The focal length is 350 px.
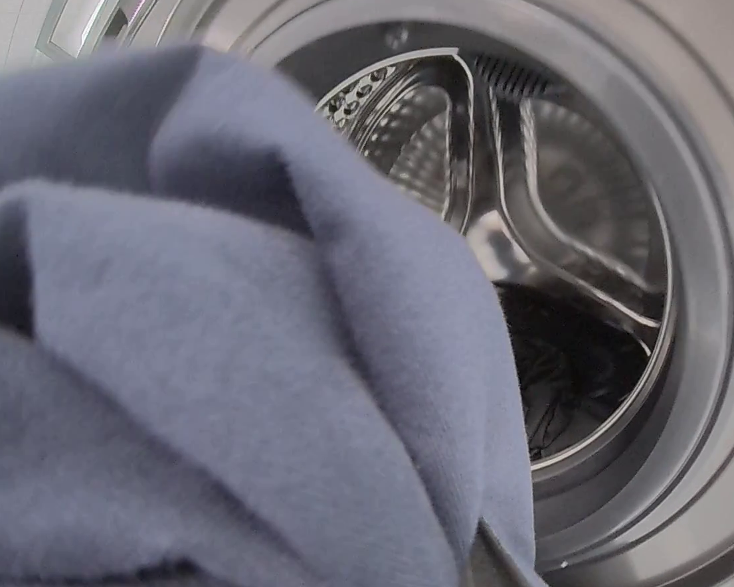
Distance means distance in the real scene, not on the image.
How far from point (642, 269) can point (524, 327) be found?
15.9 cm

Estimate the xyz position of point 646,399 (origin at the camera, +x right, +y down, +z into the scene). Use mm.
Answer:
(152, 57, 145)

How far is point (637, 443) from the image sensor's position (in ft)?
0.42

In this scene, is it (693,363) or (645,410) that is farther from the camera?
(645,410)

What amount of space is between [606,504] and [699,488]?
0.04 m

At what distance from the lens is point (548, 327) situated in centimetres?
38.2

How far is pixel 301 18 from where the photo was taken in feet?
0.43

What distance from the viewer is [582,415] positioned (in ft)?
0.88

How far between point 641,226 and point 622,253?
3.8cm

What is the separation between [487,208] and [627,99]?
30.3cm

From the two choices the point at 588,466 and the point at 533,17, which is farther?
the point at 588,466

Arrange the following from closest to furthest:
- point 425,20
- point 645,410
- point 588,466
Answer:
point 425,20 < point 645,410 < point 588,466

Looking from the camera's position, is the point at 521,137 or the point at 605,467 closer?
the point at 605,467

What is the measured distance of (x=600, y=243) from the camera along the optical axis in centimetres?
32.7

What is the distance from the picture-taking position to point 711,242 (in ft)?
0.24

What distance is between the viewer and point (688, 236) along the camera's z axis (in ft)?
0.26

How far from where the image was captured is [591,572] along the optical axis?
0.13 meters

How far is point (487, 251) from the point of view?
1.287ft

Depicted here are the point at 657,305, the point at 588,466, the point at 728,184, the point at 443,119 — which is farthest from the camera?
the point at 443,119

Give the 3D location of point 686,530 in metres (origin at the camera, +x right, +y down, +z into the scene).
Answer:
(0.143, 0.109, 0.094)

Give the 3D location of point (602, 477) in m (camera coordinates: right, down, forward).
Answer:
(0.129, 0.102, 0.147)

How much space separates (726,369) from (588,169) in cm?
31.3
